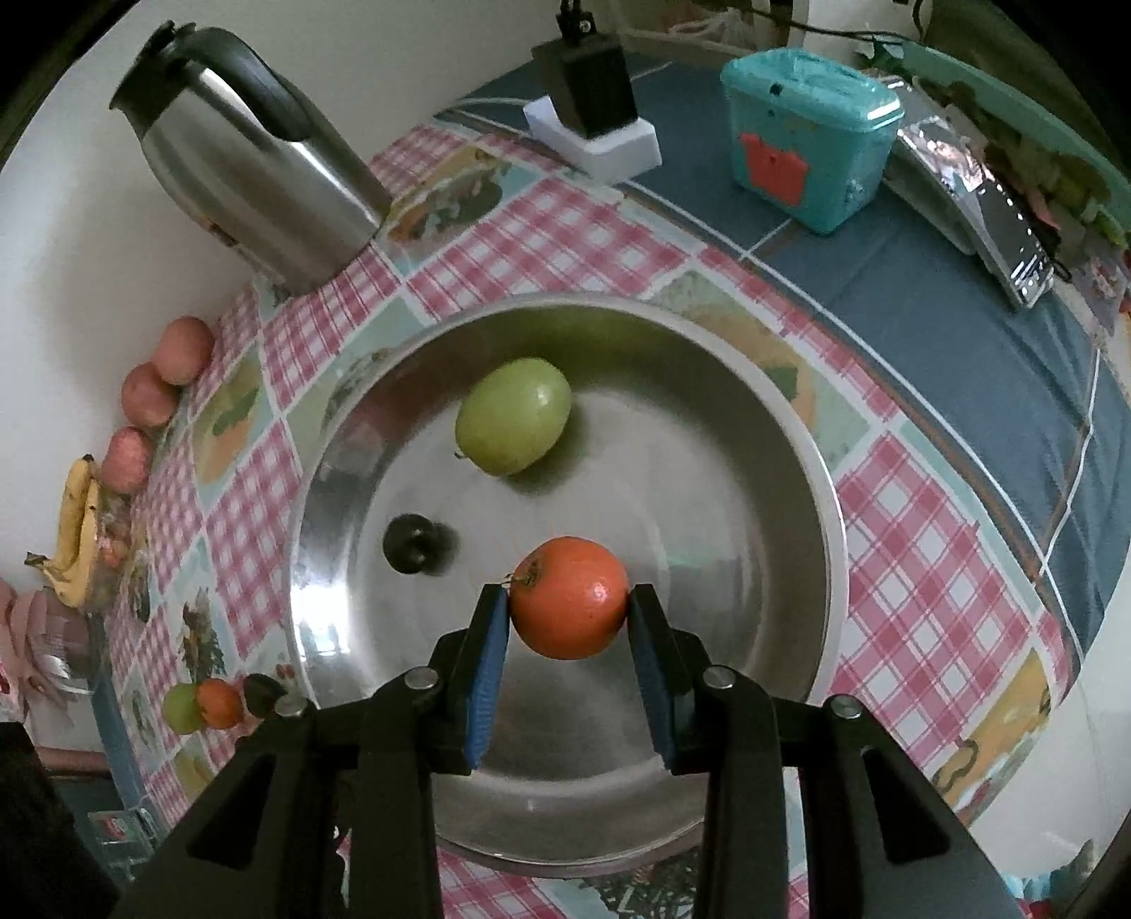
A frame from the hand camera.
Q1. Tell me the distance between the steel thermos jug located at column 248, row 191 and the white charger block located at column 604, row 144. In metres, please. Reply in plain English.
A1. About 0.246 metres apart.

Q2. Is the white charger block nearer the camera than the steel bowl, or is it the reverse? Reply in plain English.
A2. That's the steel bowl.

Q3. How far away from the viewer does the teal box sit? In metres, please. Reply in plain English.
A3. Maybe 0.133 metres.

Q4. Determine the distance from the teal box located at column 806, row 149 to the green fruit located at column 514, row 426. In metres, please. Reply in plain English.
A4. Roughly 0.192 metres in a straight line.

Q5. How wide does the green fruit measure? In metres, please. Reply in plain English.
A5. About 0.050 metres across.

